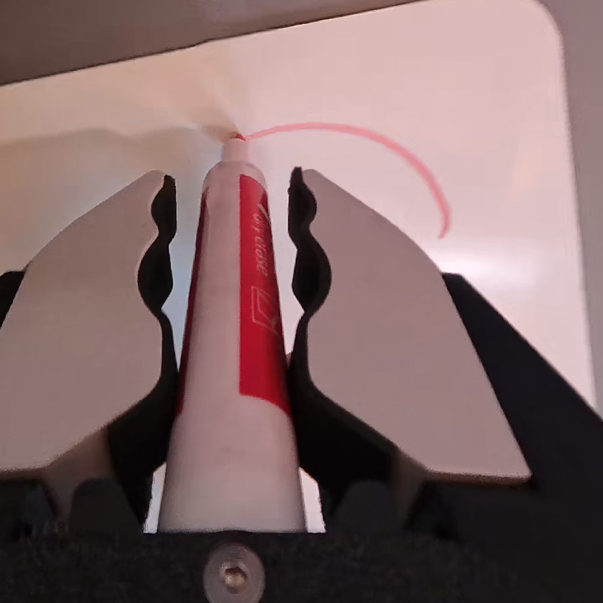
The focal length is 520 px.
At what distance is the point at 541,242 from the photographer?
18.4 cm

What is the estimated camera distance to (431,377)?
8.0 cm

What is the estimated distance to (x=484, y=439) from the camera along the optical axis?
0.07 m

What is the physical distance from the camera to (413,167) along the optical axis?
0.549ft

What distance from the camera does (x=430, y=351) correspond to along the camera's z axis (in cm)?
8.4

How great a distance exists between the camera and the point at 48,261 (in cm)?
9.1

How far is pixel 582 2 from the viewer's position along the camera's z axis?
161 mm

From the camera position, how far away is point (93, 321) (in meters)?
0.08
